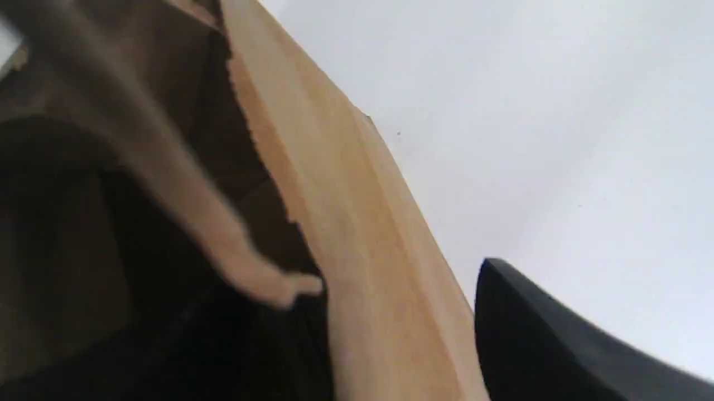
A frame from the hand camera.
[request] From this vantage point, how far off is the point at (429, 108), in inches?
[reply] 14.6
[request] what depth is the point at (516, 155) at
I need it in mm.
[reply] 346
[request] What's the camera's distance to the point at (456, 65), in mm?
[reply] 368
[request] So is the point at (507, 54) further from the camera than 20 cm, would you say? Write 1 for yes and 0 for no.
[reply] 1
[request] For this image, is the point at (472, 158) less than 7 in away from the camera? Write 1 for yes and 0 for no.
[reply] 0
